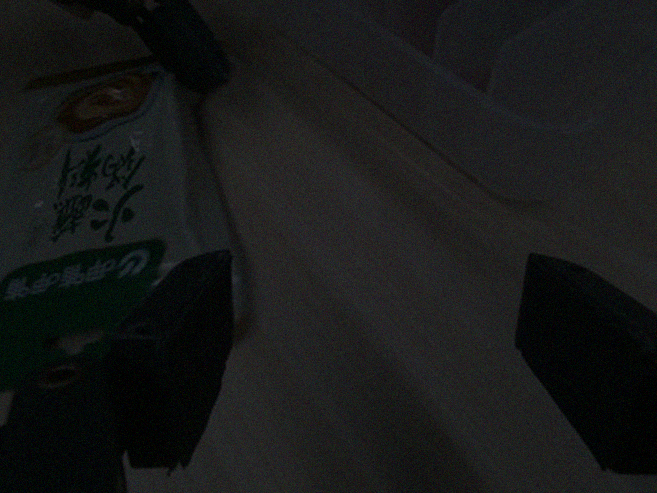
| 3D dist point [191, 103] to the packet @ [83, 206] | 0.08 meters |
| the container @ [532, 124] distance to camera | 0.13 meters |
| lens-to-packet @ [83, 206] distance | 0.20 meters |
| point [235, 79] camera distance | 0.24 meters |
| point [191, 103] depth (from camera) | 0.23 meters |
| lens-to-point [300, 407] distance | 0.15 meters |
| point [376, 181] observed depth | 0.19 meters |
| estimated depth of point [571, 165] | 0.15 meters |
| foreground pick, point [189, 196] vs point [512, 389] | Point [512, 389] |
